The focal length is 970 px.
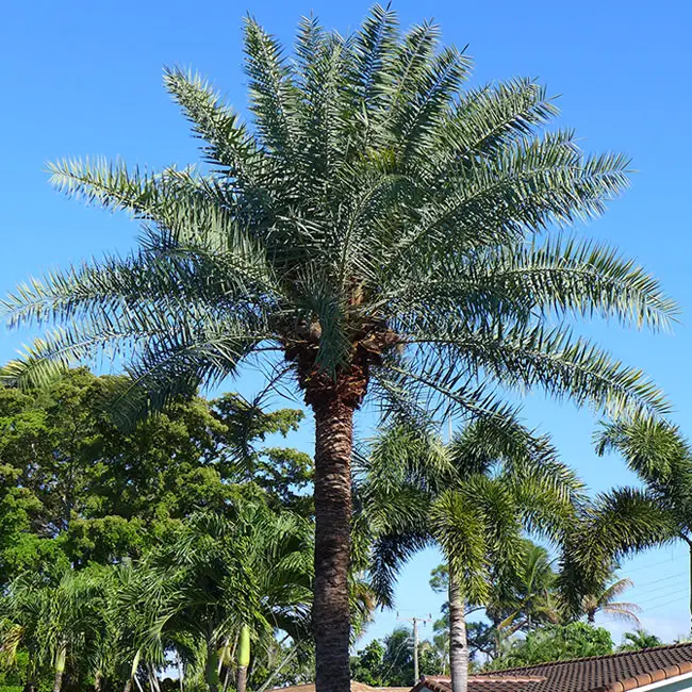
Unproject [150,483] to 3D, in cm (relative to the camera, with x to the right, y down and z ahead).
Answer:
(-655, 463, 3241)

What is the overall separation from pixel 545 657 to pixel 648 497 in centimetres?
1946

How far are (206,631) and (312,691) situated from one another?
13.9 meters

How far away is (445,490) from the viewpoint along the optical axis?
2048 cm

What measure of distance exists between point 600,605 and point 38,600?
1460 inches

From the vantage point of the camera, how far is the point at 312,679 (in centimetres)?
3538

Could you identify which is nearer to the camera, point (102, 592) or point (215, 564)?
point (215, 564)

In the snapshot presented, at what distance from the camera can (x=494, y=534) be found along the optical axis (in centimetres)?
1886

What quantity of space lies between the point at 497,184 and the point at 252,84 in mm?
3815

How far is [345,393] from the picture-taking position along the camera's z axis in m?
13.0

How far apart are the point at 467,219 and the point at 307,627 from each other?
36.0 feet

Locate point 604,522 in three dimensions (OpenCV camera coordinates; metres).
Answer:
(5.79, 3.95, 21.67)

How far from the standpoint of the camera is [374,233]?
1252cm

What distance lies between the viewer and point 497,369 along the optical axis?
1312 cm

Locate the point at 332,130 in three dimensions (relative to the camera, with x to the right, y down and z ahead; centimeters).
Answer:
(-17, -280, 1254)

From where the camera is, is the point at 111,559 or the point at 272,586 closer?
the point at 272,586

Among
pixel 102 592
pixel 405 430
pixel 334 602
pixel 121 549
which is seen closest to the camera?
pixel 334 602

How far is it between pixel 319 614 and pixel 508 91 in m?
7.45

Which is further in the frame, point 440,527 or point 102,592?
point 102,592

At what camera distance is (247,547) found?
18.0m

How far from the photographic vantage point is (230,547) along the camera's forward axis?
18.0 metres

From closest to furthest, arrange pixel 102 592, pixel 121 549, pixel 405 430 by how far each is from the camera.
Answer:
1. pixel 405 430
2. pixel 102 592
3. pixel 121 549

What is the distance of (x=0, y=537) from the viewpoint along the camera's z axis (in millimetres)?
30375
